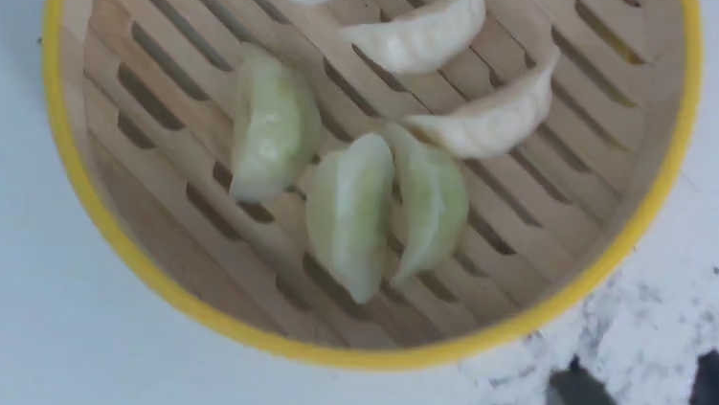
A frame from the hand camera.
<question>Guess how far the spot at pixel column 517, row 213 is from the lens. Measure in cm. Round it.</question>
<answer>33 centimetres</answer>
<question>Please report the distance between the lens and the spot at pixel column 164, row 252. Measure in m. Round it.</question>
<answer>0.32 metres</answer>
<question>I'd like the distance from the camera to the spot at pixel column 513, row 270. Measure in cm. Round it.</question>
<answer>32 centimetres</answer>
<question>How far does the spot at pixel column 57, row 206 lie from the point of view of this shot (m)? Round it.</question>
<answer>0.35 metres</answer>
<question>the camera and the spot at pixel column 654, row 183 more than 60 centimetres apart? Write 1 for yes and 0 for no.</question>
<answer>0</answer>
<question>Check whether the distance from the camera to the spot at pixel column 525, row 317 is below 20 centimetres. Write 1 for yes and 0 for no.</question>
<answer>0</answer>
